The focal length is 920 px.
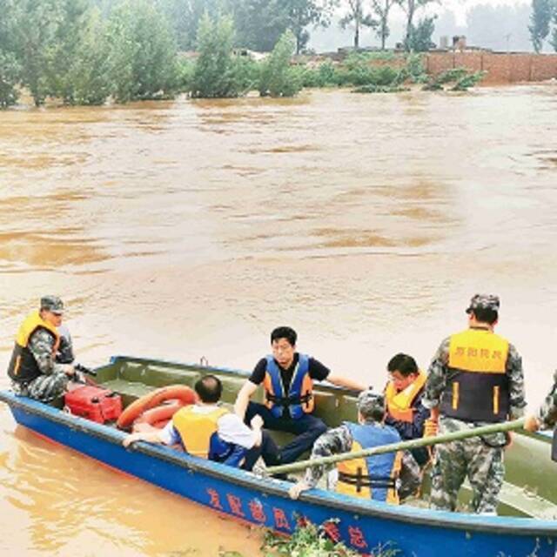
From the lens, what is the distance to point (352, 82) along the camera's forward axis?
196 ft

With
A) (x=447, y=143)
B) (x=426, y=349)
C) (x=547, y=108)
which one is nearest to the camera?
(x=426, y=349)

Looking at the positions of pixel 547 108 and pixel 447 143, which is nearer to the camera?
pixel 447 143

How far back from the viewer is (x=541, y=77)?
65.4m

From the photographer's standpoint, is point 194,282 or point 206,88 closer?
point 194,282

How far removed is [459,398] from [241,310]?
6638 millimetres

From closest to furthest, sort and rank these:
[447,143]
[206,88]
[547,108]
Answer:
[447,143] → [547,108] → [206,88]

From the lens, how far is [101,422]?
7.27m

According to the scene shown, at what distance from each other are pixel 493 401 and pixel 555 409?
990mm

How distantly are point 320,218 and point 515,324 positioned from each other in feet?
22.1

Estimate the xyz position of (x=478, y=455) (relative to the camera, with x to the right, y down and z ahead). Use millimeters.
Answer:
(1083, 960, 5004)

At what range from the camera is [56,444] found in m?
7.21

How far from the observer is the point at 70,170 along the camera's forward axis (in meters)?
23.1

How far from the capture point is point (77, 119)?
3725 cm

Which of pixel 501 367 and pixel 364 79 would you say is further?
pixel 364 79

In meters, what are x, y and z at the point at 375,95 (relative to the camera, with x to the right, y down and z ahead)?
(5.72, -10.80, 54.44)

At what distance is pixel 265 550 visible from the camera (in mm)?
5605

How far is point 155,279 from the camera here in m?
12.8

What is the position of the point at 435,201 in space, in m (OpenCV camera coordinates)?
(3.16, -1.55, 18.59)

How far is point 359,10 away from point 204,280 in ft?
220

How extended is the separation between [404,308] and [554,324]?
5.89 feet

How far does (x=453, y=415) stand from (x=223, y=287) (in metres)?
7.74

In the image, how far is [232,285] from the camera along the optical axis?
12.6m
